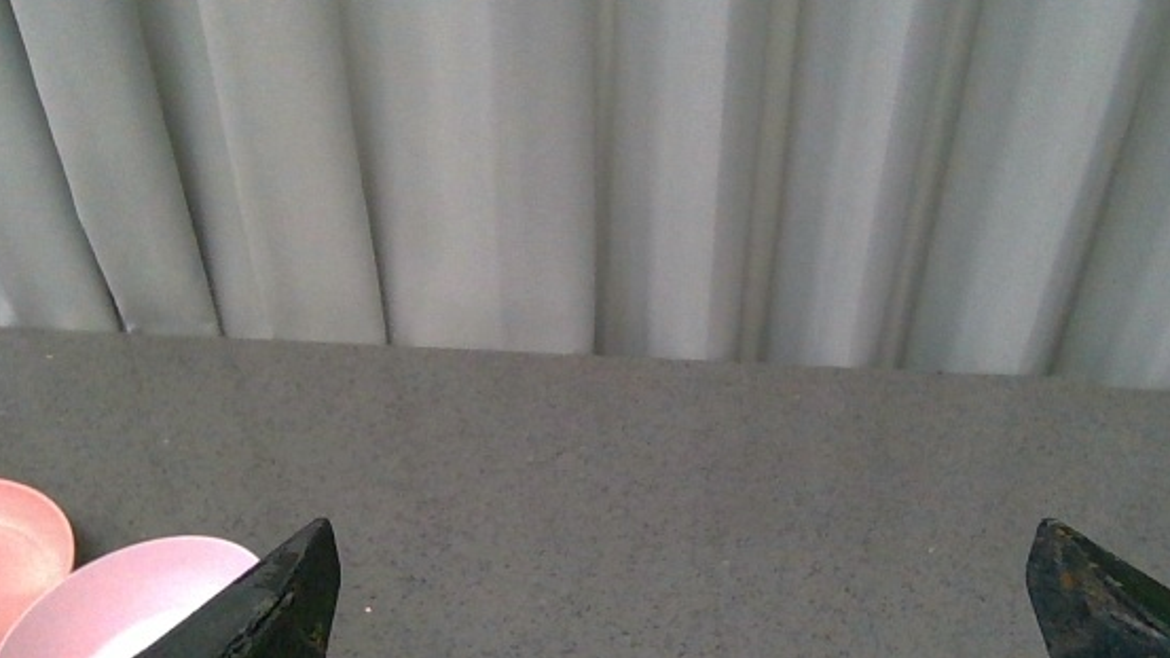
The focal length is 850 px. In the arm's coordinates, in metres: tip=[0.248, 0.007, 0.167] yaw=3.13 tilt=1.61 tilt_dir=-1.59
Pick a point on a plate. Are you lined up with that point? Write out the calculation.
Plate: pixel (119, 604)
Where the gripper would land, going straight down: below the picture
Offset right in the picture ≈ -0.258 m
Offset up in the picture ≈ 0.240 m
Picture right, in the arm's axes = (cos(yaw), sin(yaw)) = (cos(3.13), sin(3.13)) = (-1.000, 0.012)
Picture up, in the arm's axes = (-sin(yaw), cos(yaw)) = (-0.012, -1.000)
Move = offset right × picture right + offset up × picture up = -0.258 × (-1.000, 0.012) + 0.240 × (-0.012, -1.000) = (0.255, -0.243) m
New position = tip + move = (0.248, 0.007) + (0.255, -0.243) = (0.503, -0.236) m
Distance to move = √(0.255² + (-0.243)²) = 0.352 m
Lined up (within 0.02 m)? 0.352 ≥ 0.02, so no
